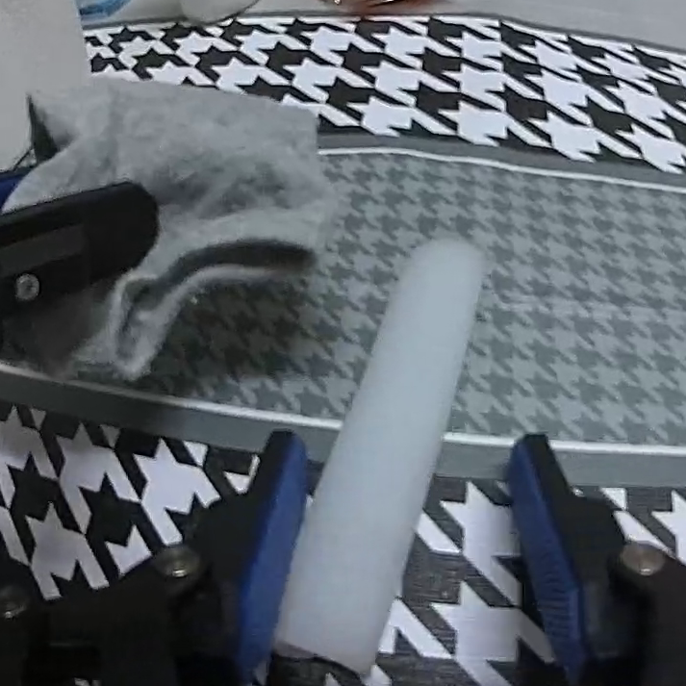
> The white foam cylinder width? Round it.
2 centimetres.
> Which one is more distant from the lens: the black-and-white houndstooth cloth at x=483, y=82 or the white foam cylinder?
The black-and-white houndstooth cloth.
